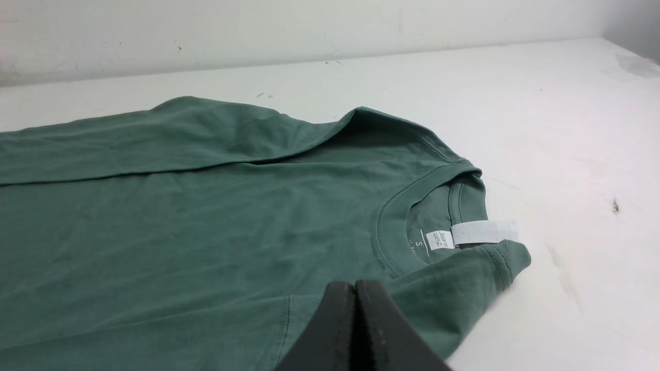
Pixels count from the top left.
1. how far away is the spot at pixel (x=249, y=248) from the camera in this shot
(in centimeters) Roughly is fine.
about 37 cm
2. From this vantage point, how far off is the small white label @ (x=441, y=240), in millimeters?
about 356 mm
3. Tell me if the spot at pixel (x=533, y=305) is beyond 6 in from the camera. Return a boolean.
true
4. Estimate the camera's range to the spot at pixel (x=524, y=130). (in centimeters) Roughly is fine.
about 51 cm
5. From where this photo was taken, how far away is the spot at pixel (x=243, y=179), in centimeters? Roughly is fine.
about 45 cm
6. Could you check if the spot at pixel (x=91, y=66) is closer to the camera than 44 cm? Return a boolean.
false
